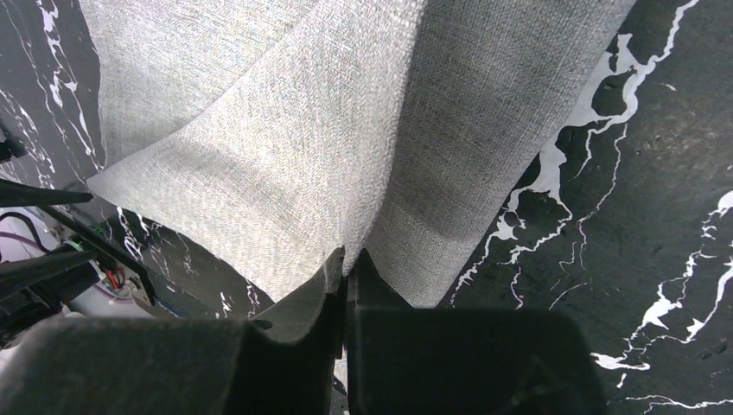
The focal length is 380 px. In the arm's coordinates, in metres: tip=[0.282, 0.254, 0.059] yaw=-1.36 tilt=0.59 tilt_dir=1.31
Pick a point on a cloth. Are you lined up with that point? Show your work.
Cloth: at (429, 84)
Going straight down, the gripper lands at: (392, 206)
Error right in the picture ≈ 0.013 m
Error up in the picture ≈ 0.060 m
Picture right, in the arm's axes = (cos(yaw), sin(yaw)) = (cos(-1.36), sin(-1.36)) = (0.209, -0.978)
Picture up, in the arm's axes = (-sin(yaw), cos(yaw)) = (0.978, 0.209)
Move = error right * picture right + error up * picture up = 0.013 * (0.209, -0.978) + 0.060 * (0.978, 0.209) = (0.061, 0.000) m
New position = tip + move = (0.282, 0.254) + (0.061, 0.000) = (0.343, 0.254) m
Distance to move = sqrt(0.061^2 + 0.000^2) = 0.061 m
Lined up (within 0.02 m)? 0.061 >= 0.02, so no
